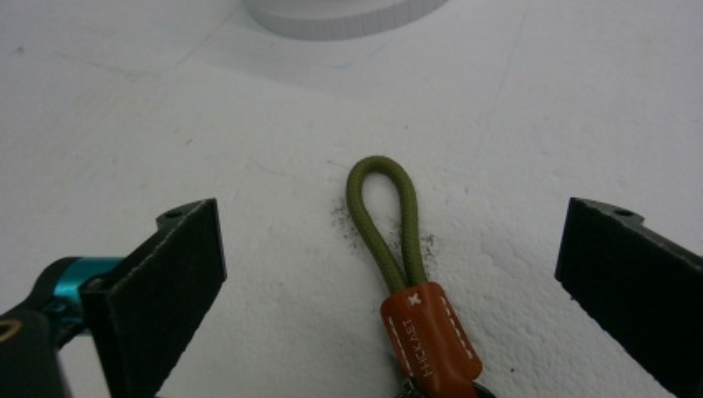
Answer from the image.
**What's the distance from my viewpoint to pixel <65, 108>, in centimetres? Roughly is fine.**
24 centimetres

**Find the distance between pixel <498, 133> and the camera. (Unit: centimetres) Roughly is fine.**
17 centimetres

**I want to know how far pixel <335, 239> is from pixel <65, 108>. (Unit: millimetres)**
216 millimetres

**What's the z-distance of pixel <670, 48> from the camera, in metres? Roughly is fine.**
0.18 metres

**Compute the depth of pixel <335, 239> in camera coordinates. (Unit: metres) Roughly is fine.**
0.15 metres

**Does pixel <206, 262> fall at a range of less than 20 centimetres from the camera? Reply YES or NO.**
YES

